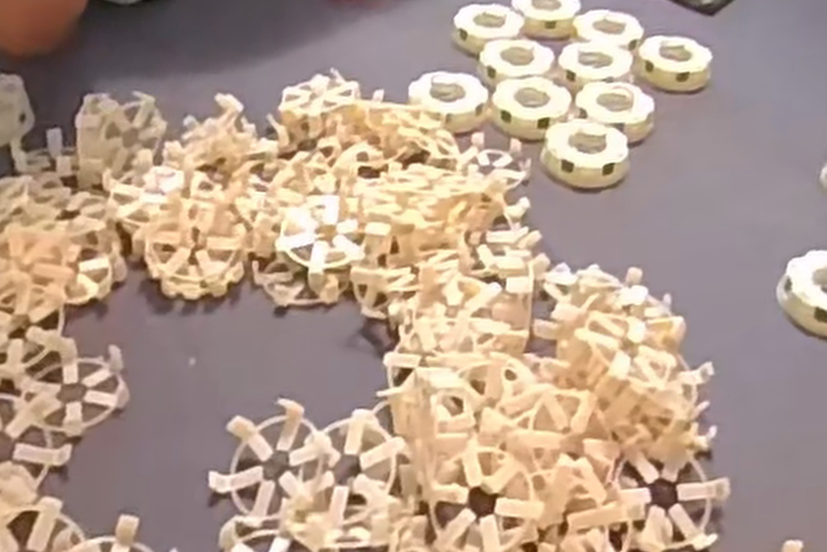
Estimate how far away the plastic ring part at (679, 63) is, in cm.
92.4
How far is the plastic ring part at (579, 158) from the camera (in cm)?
79.1
